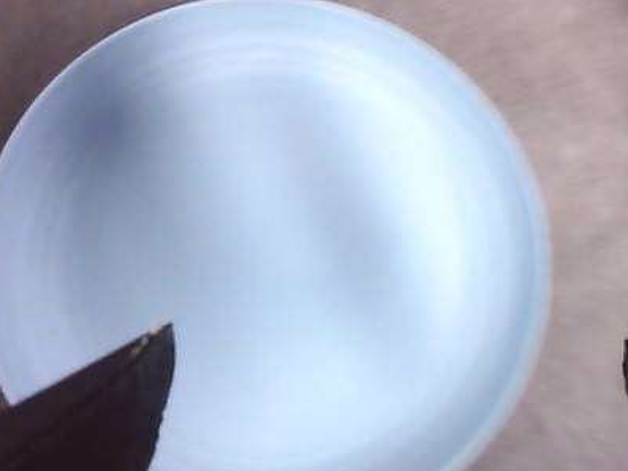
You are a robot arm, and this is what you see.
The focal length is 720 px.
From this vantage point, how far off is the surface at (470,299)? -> 287 mm
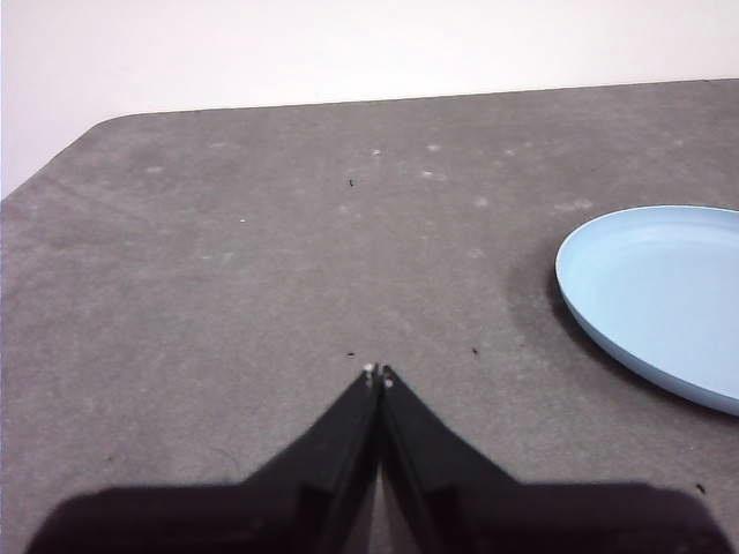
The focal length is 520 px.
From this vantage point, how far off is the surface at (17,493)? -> 237 mm
